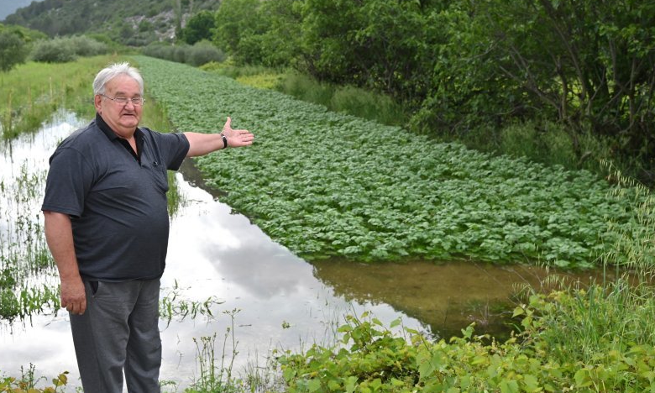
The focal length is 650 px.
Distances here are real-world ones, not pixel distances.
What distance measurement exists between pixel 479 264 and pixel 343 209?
2560 mm

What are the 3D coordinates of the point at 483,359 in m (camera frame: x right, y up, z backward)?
(0.84, -0.89, -3.60)

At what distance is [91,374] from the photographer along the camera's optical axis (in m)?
3.33

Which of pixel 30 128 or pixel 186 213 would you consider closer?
pixel 186 213

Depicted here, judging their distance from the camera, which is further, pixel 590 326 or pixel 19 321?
pixel 19 321

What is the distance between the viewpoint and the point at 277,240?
8525mm

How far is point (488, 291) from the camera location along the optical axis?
261 inches

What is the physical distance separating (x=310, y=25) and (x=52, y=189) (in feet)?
60.1

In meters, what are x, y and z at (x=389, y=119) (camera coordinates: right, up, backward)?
(1.68, 2.11, -17.84)

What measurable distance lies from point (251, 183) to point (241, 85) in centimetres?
2332

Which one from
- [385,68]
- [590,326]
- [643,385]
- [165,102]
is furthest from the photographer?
[165,102]

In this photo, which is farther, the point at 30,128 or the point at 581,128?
the point at 30,128

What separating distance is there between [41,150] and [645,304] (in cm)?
1323

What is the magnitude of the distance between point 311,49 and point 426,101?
822 centimetres

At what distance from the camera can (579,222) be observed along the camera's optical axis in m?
8.01

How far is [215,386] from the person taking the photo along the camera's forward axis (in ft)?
15.3

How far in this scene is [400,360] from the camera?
4.56 meters

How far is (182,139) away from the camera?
12.9ft

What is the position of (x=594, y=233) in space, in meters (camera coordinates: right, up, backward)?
(3.08, -0.42, -7.69)

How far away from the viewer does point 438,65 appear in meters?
13.8

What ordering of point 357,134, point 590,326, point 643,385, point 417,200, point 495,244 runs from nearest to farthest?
point 643,385 < point 590,326 < point 495,244 < point 417,200 < point 357,134

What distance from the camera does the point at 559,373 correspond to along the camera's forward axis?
3729 millimetres

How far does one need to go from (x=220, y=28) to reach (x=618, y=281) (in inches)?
1744
